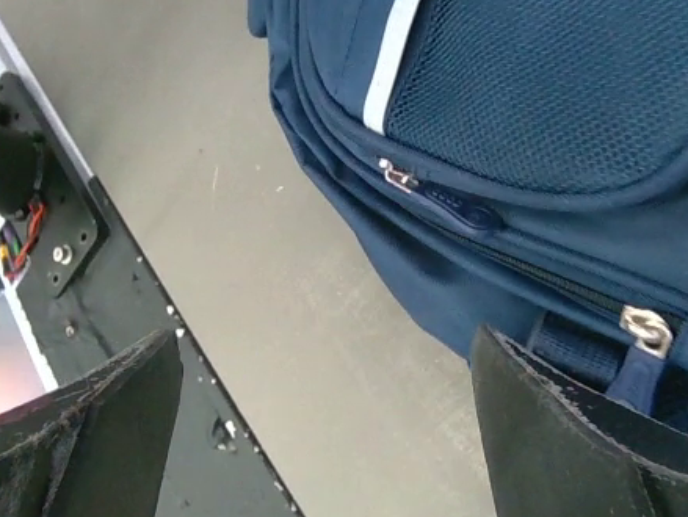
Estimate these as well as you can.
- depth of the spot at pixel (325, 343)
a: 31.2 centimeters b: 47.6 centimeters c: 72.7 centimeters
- a: 31.2 centimeters
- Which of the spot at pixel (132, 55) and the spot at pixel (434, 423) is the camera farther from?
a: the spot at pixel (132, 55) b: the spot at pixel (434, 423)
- a: the spot at pixel (132, 55)
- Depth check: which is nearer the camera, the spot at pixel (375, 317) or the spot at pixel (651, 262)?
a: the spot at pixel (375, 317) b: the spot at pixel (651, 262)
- b: the spot at pixel (651, 262)
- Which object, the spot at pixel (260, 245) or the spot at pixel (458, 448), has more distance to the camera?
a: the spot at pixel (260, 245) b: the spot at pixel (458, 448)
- a: the spot at pixel (260, 245)
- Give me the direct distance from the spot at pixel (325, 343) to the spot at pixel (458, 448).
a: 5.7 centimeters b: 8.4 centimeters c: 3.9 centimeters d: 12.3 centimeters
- b: 8.4 centimeters
